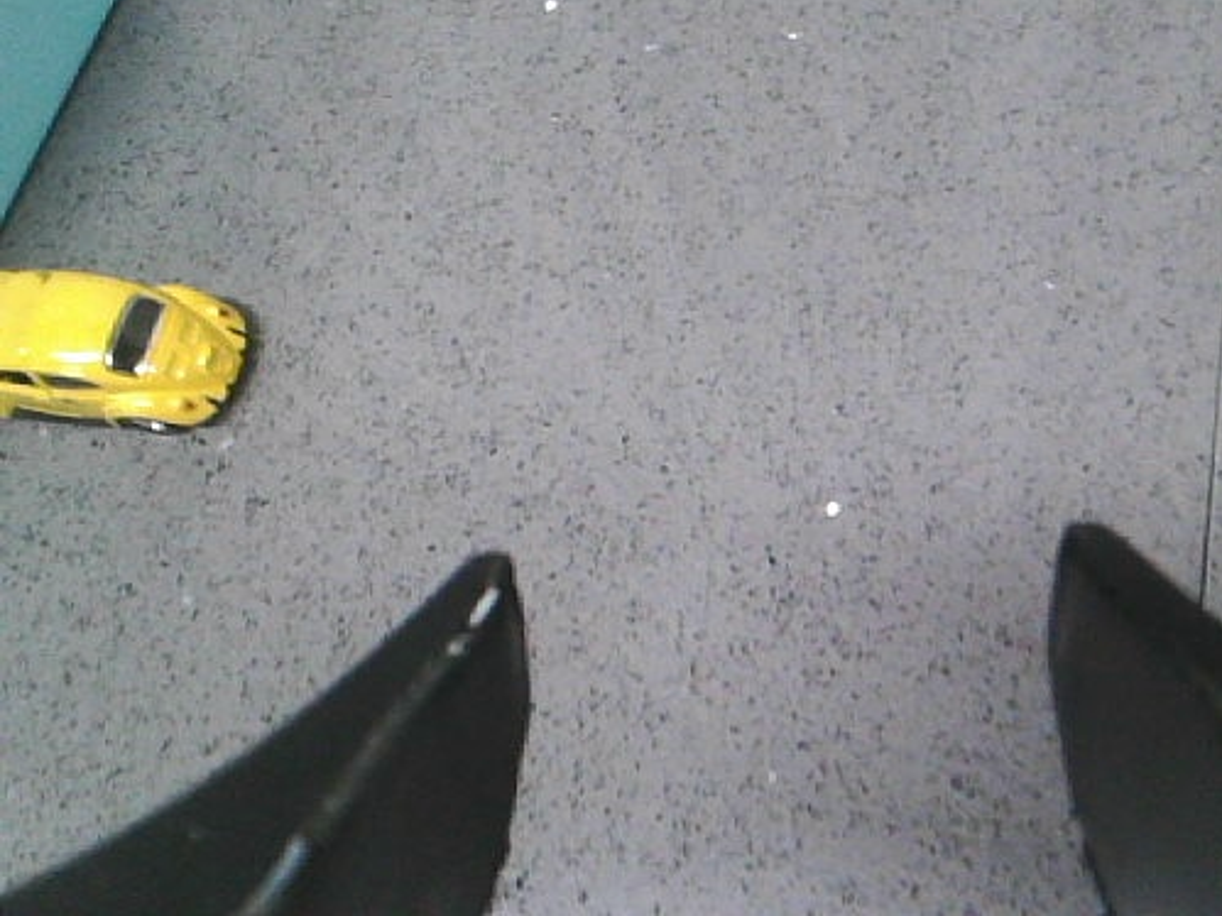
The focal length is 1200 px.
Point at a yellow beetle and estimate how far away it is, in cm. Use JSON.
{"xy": [94, 346], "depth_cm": 37.2}
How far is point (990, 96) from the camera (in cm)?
41.4
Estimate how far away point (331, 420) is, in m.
0.391
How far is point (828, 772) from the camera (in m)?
0.324
